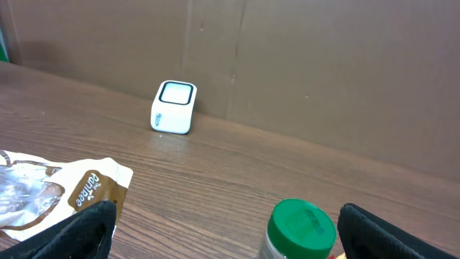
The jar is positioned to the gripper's right.
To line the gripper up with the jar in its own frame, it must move 10.9 cm down.
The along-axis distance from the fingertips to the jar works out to 8.4 cm.
